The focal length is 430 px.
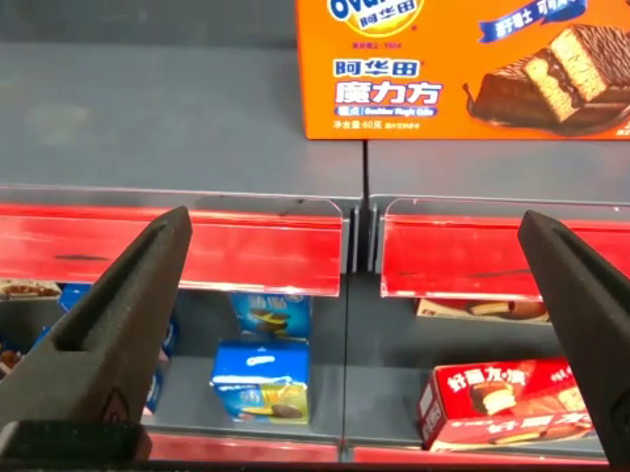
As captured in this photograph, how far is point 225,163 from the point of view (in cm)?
21.4

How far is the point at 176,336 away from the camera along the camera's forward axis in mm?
590

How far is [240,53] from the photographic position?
0.913 feet

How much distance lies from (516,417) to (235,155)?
38.9 cm

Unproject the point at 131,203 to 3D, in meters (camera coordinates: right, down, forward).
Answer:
(-0.087, -0.015, 0.206)

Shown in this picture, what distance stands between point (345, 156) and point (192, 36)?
0.526 ft

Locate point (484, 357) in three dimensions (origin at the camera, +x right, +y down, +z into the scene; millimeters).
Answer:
(225, 161, 560)

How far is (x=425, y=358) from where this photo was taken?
564 mm

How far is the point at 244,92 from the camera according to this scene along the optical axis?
0.25 m

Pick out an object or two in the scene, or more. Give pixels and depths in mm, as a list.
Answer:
- orange box [474, 72]: 189 mm

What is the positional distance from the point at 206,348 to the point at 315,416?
170mm

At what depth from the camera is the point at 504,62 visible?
185 mm

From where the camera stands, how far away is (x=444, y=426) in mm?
434

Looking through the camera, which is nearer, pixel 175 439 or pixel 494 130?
pixel 494 130

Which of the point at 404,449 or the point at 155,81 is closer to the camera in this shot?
the point at 155,81

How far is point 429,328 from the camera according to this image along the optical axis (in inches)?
23.14

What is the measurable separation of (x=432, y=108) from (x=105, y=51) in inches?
8.65

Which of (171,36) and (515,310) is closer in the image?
(171,36)
